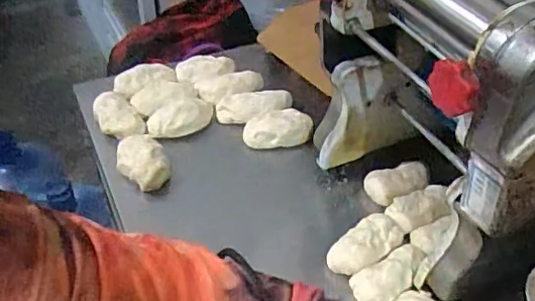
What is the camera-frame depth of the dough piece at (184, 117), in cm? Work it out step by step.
Edge pixels: (146, 125), (213, 111)
Real size across the line of sight ≈ 10.3 cm
Apparent size = sqrt((213 - 146)^2 + (125 - 111)^2) = 68 px
Focal length ≈ 570 px
Distance from the camera = focal length * real size / apparent size = 570 * 10.3 / 68 = 86.3 cm
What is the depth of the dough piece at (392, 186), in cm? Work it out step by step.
Edge pixels: (366, 194), (424, 165)
Real size across the line of sight ≈ 8.7 cm
Apparent size = sqrt((424 - 366)^2 + (194 - 165)^2) = 65 px
Distance from the camera = focal length * real size / apparent size = 570 * 8.7 / 65 = 76.3 cm
